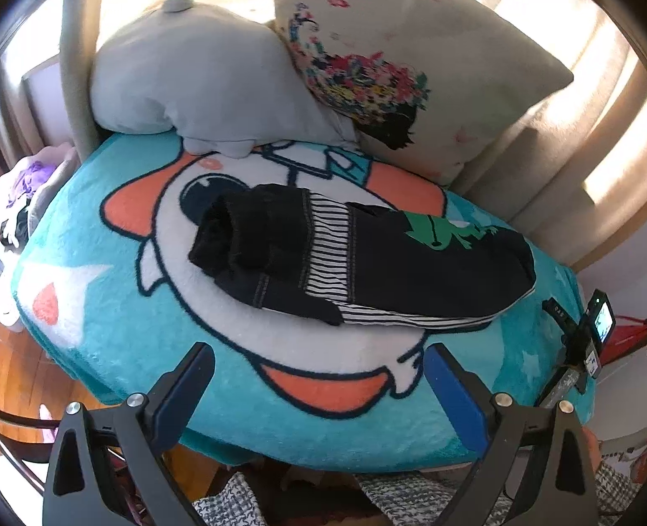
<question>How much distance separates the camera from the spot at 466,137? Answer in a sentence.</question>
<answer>Seen from the camera, the spot at 466,137 lies at a depth of 0.276 meters.</answer>
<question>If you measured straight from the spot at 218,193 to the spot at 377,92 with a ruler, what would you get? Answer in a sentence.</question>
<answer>Going straight from the spot at 218,193 to the spot at 377,92 covers 0.225 meters.</answer>
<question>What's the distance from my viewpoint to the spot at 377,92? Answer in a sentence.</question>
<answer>In this image, the depth of the spot at 377,92 is roughly 0.251 meters.</answer>
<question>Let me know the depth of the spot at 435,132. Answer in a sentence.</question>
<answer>In camera coordinates, the spot at 435,132 has a depth of 0.280 meters.</answer>
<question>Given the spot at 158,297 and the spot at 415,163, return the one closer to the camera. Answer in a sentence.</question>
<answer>Between the spot at 158,297 and the spot at 415,163, the one that comes first in depth is the spot at 158,297.</answer>
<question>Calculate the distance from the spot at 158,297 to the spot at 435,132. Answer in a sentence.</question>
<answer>The segment joining the spot at 158,297 and the spot at 435,132 has a length of 0.371 meters.</answer>
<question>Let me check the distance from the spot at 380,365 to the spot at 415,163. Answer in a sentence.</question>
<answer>The estimated distance from the spot at 415,163 to the spot at 380,365 is 0.298 meters.</answer>
